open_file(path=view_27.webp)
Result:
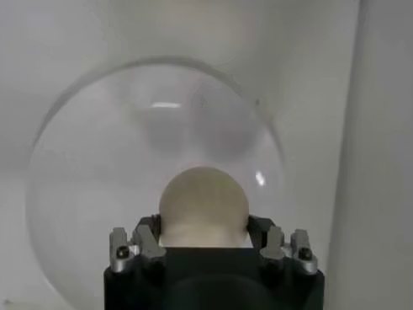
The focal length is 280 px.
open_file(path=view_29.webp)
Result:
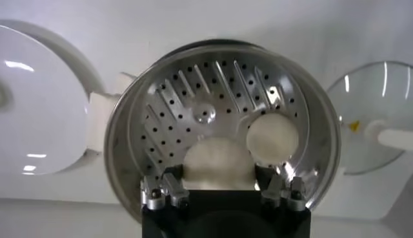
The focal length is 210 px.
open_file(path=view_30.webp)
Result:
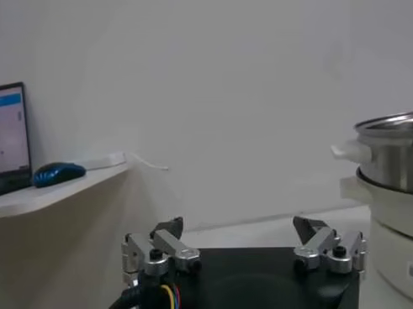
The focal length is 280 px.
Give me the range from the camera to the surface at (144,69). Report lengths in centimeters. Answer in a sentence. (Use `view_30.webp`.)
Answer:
The camera's distance to the surface at (144,69) comes out to 69.2 centimetres.
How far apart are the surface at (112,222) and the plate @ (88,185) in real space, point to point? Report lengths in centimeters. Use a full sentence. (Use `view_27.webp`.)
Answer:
In the real scene, the surface at (112,222) and the plate @ (88,185) are separated by 4.8 centimetres, point to point.
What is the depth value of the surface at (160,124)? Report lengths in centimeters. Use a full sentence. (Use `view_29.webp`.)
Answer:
The range from the camera to the surface at (160,124) is 32.4 centimetres.
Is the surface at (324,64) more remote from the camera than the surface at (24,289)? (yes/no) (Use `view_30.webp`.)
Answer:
no
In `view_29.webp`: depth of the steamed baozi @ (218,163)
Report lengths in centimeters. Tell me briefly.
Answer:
The depth of the steamed baozi @ (218,163) is 23.1 centimetres.
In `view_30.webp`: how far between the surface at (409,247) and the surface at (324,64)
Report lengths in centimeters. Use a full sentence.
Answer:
The surface at (324,64) lies at a distance from the surface at (409,247) of about 46.3 centimetres.
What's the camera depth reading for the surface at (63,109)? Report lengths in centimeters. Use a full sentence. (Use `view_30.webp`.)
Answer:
The surface at (63,109) appears at a camera distance of 72.9 centimetres.
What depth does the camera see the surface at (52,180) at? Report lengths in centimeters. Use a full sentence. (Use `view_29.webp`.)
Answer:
Relative to the camera, the surface at (52,180) sits at a depth of 52.1 centimetres.
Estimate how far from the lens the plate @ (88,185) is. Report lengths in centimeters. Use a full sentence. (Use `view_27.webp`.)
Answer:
The image puts the plate @ (88,185) at a depth of 29.2 centimetres.
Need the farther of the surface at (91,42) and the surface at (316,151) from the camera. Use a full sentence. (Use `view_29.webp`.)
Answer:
When the surface at (91,42) and the surface at (316,151) are compared by camera distance, the farther is the surface at (91,42).
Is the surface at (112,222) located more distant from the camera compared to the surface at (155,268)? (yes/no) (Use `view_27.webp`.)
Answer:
yes
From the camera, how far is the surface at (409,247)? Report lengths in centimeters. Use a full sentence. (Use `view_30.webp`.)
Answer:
The range from the camera to the surface at (409,247) is 31.2 centimetres.
